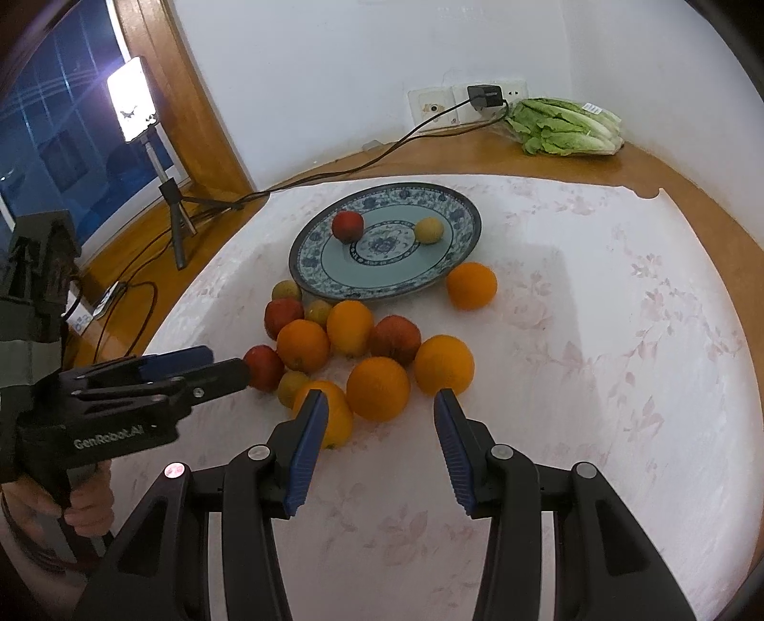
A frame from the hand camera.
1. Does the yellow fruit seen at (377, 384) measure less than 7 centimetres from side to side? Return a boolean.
True
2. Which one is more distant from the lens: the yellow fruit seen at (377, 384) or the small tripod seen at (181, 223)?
The small tripod.
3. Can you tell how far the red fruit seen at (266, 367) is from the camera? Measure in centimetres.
17.9 centimetres.
